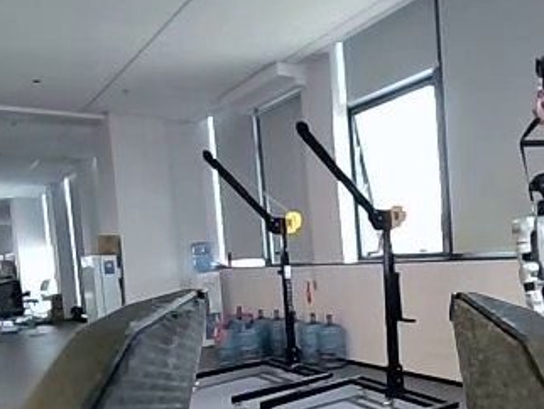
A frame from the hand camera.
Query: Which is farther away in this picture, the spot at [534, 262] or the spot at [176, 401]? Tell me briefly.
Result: The spot at [534, 262] is more distant.
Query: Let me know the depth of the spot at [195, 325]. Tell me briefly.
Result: Maybe 9.6 cm.
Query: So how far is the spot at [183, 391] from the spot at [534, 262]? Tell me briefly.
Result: Straight line: 201.9 cm.
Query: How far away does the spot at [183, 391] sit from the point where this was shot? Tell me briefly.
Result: It's about 9.0 cm away.
